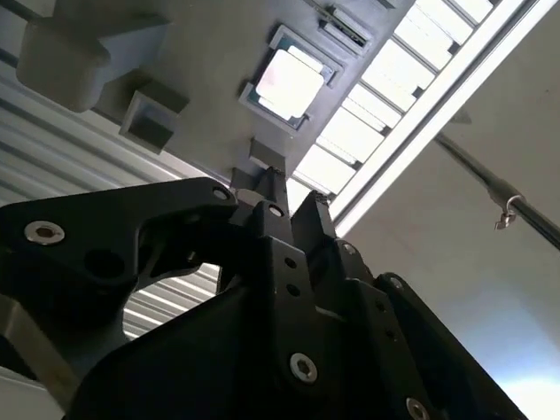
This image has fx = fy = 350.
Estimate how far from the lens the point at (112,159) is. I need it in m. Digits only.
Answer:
0.320
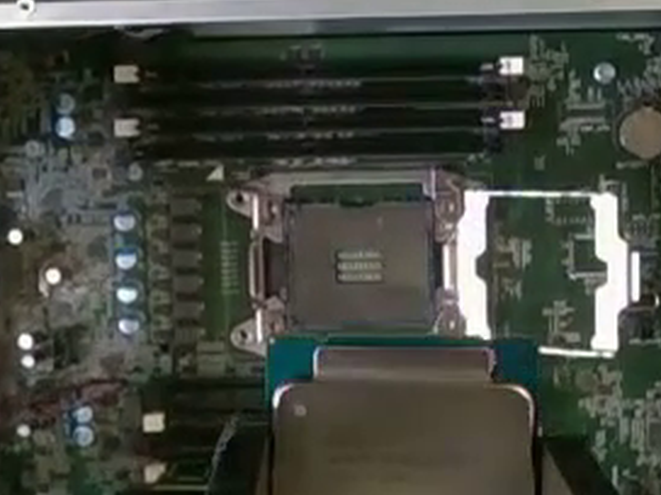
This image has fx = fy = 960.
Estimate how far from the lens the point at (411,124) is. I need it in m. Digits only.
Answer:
0.378
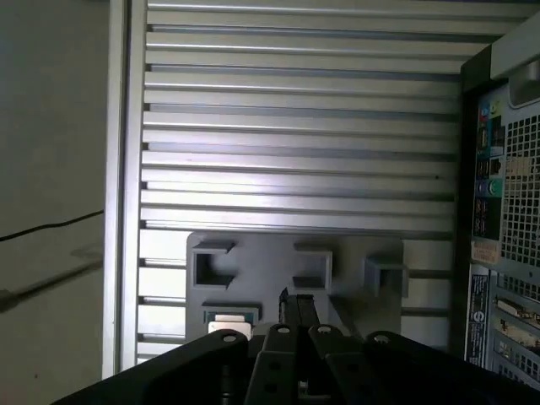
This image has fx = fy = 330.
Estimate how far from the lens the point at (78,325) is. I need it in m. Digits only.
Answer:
1.193
